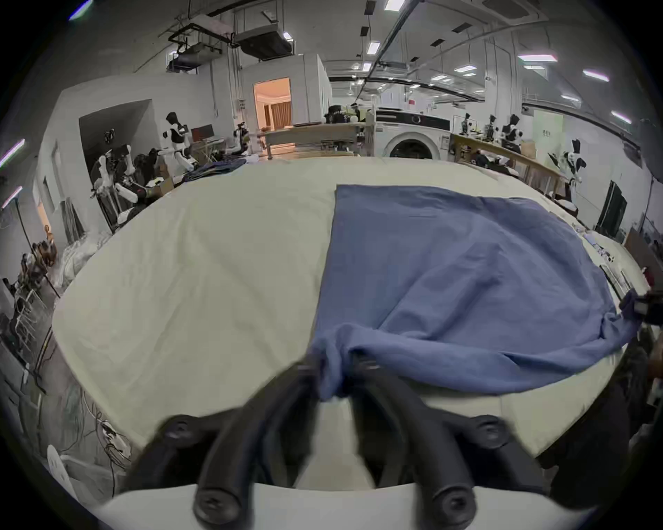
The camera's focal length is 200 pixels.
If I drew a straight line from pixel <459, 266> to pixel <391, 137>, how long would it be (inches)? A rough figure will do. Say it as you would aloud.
Fifty-three inches.
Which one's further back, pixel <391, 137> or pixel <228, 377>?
Pixel <391, 137>.
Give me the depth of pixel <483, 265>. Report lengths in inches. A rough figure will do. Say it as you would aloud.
Eight inches.
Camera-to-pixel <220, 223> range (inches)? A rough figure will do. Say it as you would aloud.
Fourteen inches.
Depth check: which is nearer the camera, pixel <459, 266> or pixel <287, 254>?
Pixel <459, 266>.
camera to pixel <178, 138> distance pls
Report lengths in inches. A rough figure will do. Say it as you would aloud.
Eighty-eight inches.
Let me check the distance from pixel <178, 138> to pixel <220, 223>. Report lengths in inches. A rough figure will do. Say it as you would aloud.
One hundred forty-four inches.
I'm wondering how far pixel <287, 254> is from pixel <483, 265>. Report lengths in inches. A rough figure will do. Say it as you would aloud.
Eleven inches.
